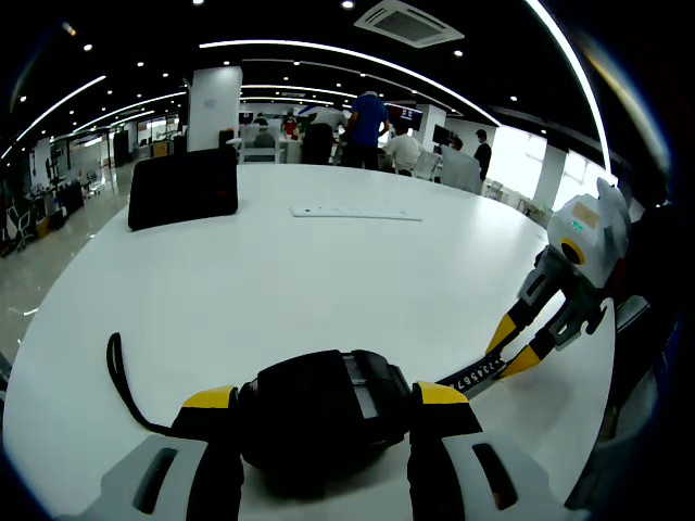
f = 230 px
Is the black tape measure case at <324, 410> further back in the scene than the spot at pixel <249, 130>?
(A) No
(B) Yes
A
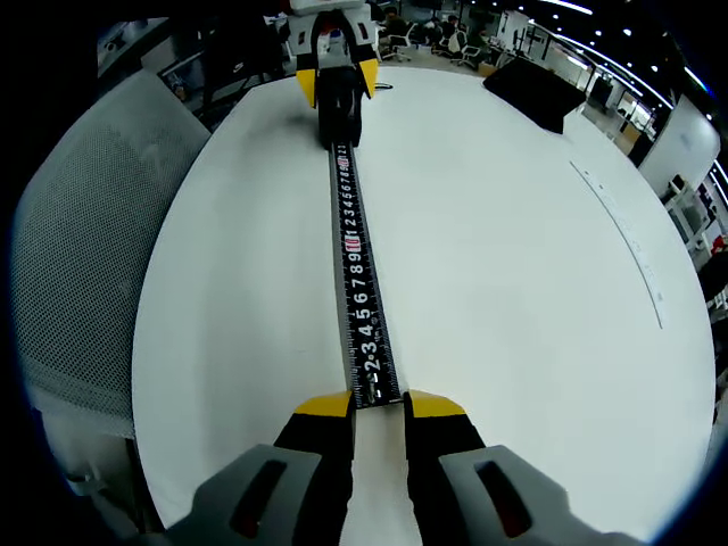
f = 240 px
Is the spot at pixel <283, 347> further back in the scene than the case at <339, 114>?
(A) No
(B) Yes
A
